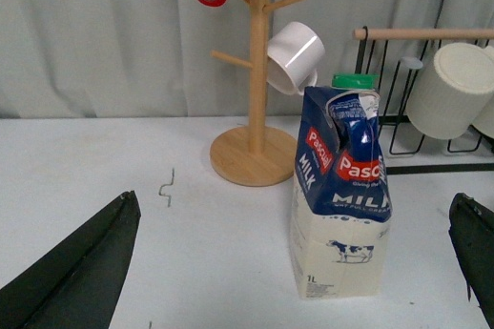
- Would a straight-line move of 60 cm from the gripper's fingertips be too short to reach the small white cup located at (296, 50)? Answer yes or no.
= No.
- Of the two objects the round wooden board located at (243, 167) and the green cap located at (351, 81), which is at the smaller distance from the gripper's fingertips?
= green cap
